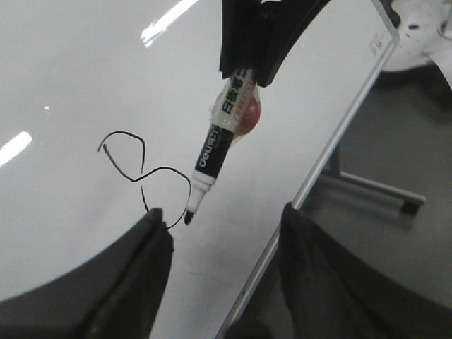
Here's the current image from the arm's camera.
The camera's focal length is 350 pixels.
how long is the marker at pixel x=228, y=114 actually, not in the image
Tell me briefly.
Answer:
Estimated 0.087 meters.
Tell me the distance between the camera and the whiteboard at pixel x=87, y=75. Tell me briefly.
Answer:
That's 0.369 meters.
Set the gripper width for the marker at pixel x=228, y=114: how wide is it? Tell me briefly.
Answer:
0.014 meters, roughly.
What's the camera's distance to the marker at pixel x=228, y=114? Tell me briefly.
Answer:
About 0.195 meters from the camera.
